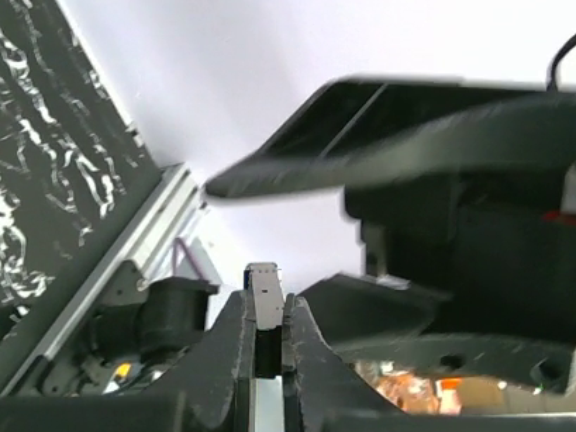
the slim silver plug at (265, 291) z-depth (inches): 6
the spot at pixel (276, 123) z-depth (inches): 30
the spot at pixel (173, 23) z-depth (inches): 28
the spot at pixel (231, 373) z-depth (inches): 3
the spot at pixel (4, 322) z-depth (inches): 19
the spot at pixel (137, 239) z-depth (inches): 27
